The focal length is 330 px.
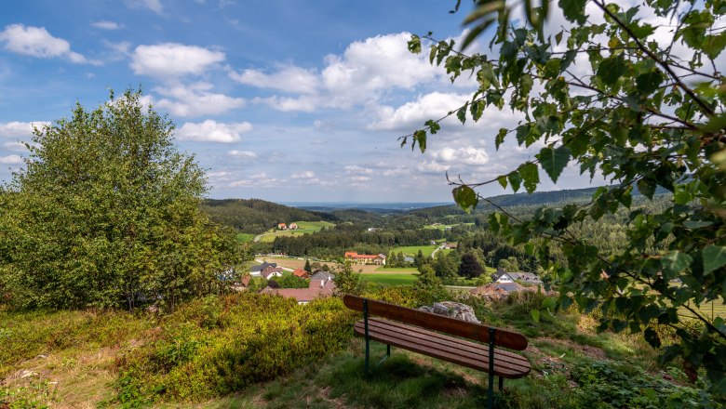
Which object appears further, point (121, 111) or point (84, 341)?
point (121, 111)

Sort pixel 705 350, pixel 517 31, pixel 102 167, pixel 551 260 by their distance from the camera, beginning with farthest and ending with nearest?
pixel 102 167
pixel 551 260
pixel 705 350
pixel 517 31

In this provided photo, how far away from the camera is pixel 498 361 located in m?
4.17

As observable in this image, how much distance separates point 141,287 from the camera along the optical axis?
10578mm

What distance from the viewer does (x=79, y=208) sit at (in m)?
10.5

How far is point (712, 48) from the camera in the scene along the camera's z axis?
1.36 meters

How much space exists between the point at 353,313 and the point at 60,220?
10.5 m

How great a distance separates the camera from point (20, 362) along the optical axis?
6.65m

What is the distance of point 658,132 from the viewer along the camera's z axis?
1.89m

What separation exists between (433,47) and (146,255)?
10.8 metres

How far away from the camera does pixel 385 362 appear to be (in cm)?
533

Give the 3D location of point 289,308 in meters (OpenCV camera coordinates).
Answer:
(-1.89, 2.69, 8.55)

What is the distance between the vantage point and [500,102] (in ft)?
7.67

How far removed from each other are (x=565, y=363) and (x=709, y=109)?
5825mm

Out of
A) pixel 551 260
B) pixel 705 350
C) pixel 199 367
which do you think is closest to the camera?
pixel 705 350

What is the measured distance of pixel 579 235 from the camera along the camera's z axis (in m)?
2.08

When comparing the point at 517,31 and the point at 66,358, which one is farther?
the point at 66,358

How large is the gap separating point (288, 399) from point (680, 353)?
439cm

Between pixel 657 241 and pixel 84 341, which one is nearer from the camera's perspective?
pixel 657 241

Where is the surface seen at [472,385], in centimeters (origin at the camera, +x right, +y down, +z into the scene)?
(156, 258, 472)

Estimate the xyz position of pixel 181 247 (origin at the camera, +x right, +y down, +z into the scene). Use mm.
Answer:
(-5336, 1276, 9742)

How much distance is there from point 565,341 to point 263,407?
651cm

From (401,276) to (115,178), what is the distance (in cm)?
5806
